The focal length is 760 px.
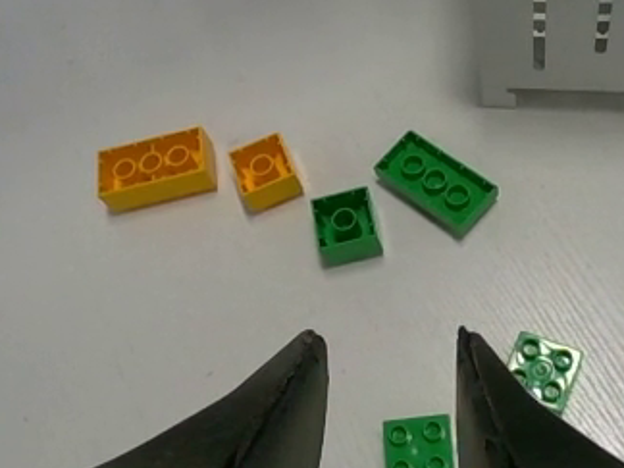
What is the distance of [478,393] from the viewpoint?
108 millimetres

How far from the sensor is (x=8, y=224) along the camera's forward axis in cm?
48.6

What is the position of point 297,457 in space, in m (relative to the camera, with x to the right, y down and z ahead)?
(-0.002, 0.035, 0.117)

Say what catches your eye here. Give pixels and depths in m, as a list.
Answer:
- green lego (420,453): 0.338 m

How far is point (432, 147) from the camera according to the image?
416 millimetres

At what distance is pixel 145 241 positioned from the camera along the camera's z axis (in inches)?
17.89

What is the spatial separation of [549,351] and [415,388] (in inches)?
2.77

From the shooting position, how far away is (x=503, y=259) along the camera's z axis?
0.390 metres

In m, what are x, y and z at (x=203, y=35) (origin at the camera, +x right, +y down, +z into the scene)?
(-0.070, -0.130, 0.518)

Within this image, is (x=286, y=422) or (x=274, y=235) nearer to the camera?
(x=286, y=422)

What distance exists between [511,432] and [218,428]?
3.7 cm

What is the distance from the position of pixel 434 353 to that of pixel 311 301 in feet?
0.241

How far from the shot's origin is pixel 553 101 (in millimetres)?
425

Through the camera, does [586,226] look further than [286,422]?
Yes

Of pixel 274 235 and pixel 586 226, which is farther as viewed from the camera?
pixel 274 235

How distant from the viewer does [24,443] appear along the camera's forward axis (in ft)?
1.365

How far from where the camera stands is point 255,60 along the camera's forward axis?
0.497 m

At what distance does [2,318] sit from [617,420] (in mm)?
341
